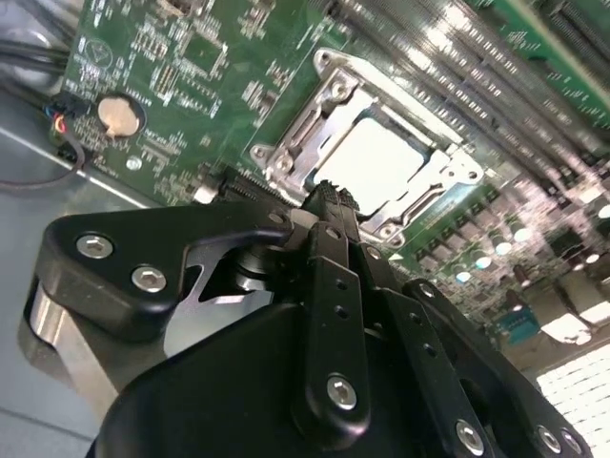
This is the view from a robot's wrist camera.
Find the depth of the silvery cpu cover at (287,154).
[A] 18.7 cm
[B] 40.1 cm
A
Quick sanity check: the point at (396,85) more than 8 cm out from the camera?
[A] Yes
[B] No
A
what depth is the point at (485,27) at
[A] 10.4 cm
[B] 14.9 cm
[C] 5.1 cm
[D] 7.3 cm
B
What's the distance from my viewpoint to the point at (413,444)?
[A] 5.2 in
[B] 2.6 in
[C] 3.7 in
B
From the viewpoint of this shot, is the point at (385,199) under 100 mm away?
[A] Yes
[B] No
B
